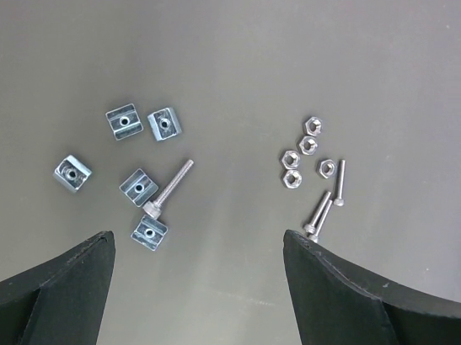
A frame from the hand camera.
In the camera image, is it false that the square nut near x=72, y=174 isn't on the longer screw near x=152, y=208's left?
yes
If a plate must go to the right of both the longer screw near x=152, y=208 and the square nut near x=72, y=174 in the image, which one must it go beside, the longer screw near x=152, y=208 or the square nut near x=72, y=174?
the longer screw
